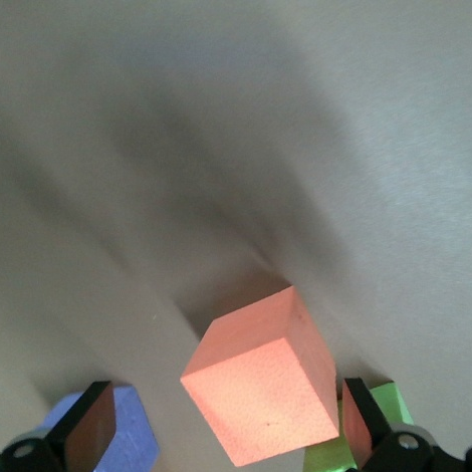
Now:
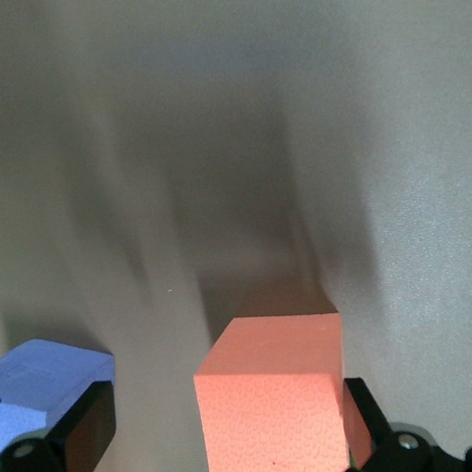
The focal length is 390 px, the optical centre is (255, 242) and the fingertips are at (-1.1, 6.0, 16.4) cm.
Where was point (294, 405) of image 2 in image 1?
[263, 373]
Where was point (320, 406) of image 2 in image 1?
[282, 366]
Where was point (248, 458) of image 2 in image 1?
[248, 427]
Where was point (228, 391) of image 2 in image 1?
[210, 381]
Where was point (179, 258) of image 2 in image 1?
[151, 287]
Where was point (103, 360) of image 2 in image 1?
[125, 392]
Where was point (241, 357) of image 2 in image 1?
[215, 350]
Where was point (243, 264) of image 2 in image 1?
[205, 275]
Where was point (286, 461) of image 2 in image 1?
[276, 419]
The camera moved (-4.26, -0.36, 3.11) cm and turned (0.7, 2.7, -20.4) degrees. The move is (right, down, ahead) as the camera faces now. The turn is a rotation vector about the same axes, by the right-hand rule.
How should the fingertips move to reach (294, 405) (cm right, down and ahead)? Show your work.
Same point in image 1: (263, 373)
Lens distortion: small
Without the rotation = (263, 373) rotated by (-0.7, -2.7, 20.4) degrees = (198, 370)
Parallax in x = 198 − 294 = -96 px
Pixels from centre = 198 − 255 = -57 px
Depth = (focal length × move right − pixels from centre × move ahead) ÷ parallax = (390 × (-4.26) − (-57) × 3.11) ÷ (-96) = (-1661.4 − (-177.27)) ÷ (-96) = -1484.13 ÷ (-96) = 15.5 cm
Right of the camera = (x − centre x) × depth ÷ focal length = (294 − 255) × 15.5 ÷ 390 = 1.6 cm
Down from the camera = (y − centre y) × depth ÷ focal length = (405 − 242) × 15.5 ÷ 390 = 6.5 cm
From the fingertips = (right, down, depth) − fingertips = (1.6, 6.5, 15.5) − (-1.1, 6.0, 16.4) = (2.7, 0.5, -0.9) cm
Would the fingertips close on that exact spot? maybe
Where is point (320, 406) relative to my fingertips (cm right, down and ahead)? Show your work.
Same point in image 1: (282, 366)
Lens distortion: small
Without the rotation = (282, 366) rotated by (-0.7, -2.7, 20.4) degrees = (218, 370)
Parallax in x = 218 − 320 = -102 px
Pixels from centre = 218 − 255 = -37 px
Depth = (focal length × move right − pixels from centre × move ahead) ÷ parallax = (390 × (-4.26) − (-37) × 3.11) ÷ (-102) = (-1661.4 − (-115.07)) ÷ (-102) = -1546.33 ÷ (-102) = 15.2 cm
Right of the camera = (x − centre x) × depth ÷ focal length = (320 − 255) × 15.2 ÷ 390 = 2.5 cm
Down from the camera = (y − centre y) × depth ÷ focal length = (406 − 242) × 15.2 ÷ 390 = 6.4 cm
From the fingertips = (right, down, depth) − fingertips = (2.5, 6.4, 15.2) − (-1.1, 6.0, 16.4) = (3.6, 0.4, -1.2) cm
Would the fingertips close on that exact spot? maybe
